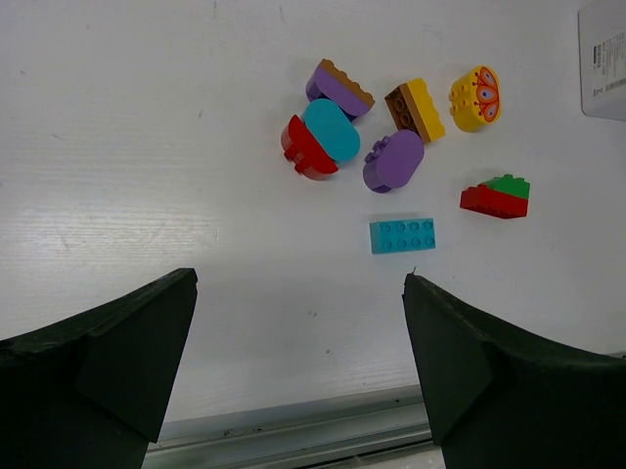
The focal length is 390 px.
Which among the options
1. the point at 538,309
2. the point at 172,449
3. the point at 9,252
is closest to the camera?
the point at 9,252

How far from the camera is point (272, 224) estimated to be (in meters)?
0.36

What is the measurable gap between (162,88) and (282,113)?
0.357 feet

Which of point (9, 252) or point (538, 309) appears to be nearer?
point (9, 252)

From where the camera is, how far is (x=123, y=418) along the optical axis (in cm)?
9.5

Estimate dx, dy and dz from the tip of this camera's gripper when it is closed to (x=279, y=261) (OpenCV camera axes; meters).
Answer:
(-0.026, 0.005, 0.211)

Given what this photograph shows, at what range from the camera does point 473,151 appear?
433mm

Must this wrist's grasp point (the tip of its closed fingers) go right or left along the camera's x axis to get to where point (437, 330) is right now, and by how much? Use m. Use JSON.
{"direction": "right", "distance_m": 0.041}

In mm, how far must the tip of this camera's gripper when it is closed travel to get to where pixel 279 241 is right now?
214

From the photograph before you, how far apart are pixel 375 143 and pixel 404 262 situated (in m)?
0.13

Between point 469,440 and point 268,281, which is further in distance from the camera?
point 268,281

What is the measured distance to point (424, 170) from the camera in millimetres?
412

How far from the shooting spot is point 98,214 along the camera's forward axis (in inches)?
12.50

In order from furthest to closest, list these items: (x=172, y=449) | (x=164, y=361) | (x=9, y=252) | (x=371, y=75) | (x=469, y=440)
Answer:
(x=371, y=75) → (x=172, y=449) → (x=9, y=252) → (x=164, y=361) → (x=469, y=440)

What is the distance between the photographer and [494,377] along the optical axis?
0.07m

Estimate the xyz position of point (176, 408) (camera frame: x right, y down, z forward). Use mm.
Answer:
(-117, 147, 328)

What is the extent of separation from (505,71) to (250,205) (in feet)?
1.13

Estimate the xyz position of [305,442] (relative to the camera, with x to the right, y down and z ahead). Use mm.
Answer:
(-7, 199, 372)

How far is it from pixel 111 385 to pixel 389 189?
33.3 cm

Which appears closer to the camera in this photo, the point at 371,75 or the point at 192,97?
the point at 192,97

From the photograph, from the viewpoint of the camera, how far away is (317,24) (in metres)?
0.39

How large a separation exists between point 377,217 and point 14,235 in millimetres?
316

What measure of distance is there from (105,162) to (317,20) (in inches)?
9.71

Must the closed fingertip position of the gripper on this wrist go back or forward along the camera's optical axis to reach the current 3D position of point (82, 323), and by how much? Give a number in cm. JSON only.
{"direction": "back", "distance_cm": 5.9}

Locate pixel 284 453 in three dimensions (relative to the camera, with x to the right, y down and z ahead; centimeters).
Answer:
(-2.8, 20.7, 36.5)

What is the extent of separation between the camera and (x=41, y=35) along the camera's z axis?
0.31 meters

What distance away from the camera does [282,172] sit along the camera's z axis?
0.37 metres
